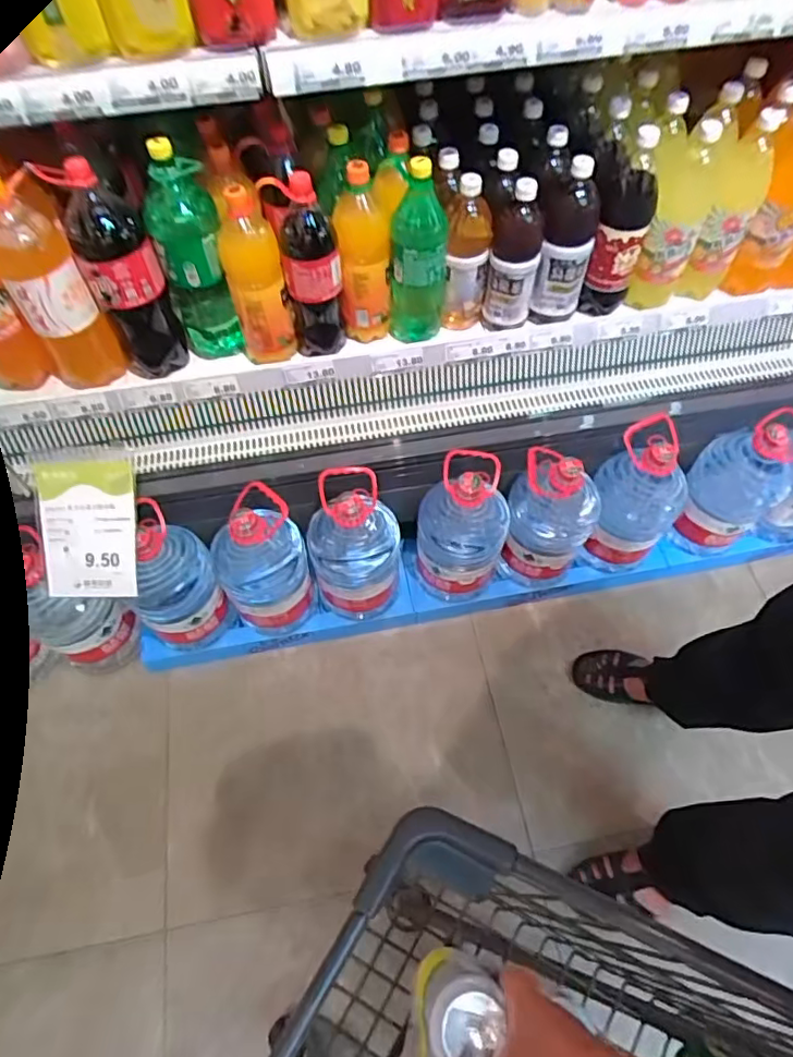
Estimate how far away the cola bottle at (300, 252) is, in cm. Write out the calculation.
Edges: (289, 175), (335, 353)
Physical size: about 27.4 cm
Size in pixels = sqrt((335 - 289)^2 + (353 - 175)^2) = 184 px
Focal length: about 620 px
Depth = focal length * physical size / size in pixels = 620 * 27.4 / 184 = 92.3 cm
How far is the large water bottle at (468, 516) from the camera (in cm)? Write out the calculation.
Edges: (462, 449), (462, 600)
Physical size: about 26.0 cm
Size in pixels = 600 - 449 = 151 px
Depth = focal length * physical size / size in pixels = 620 * 26.0 / 151 = 106.8 cm
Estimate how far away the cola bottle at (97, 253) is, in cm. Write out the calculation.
Edges: (65, 157), (177, 370)
Physical size: about 35.3 cm
Size in pixels = sqrt((177 - 65)^2 + (370 - 157)^2) = 241 px
Depth = focal length * physical size / size in pixels = 620 * 35.3 / 241 = 90.8 cm
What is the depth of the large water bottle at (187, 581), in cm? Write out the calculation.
Edges: (140, 497), (196, 646)
Physical size: about 26.4 cm
Size in pixels = sqrt((196 - 140)^2 + (646 - 497)^2) = 159 px
Depth = focal length * physical size / size in pixels = 620 * 26.4 / 159 = 102.9 cm
